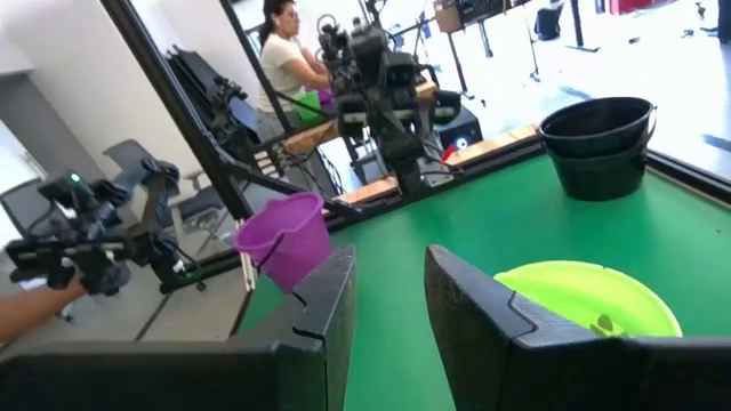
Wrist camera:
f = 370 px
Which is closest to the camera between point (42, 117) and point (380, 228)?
point (380, 228)

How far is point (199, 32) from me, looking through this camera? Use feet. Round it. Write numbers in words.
nine feet

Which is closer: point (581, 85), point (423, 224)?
point (423, 224)

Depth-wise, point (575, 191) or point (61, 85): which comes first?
point (575, 191)

